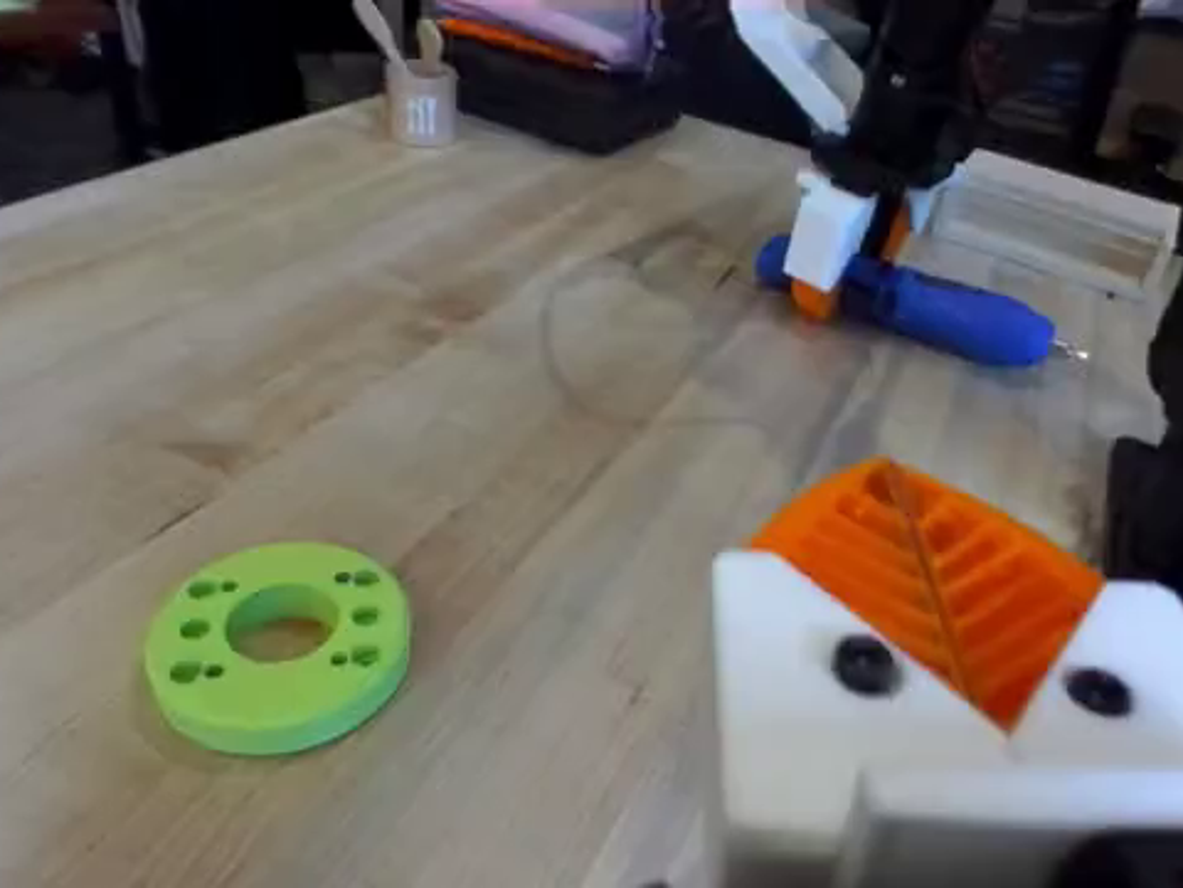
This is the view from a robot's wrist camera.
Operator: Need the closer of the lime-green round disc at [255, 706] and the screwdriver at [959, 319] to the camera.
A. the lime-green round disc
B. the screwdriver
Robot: A.
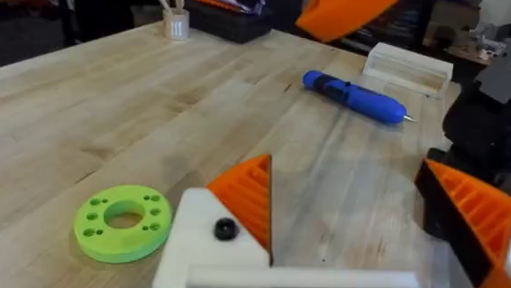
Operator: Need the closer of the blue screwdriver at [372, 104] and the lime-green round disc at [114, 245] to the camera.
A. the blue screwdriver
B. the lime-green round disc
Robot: B.
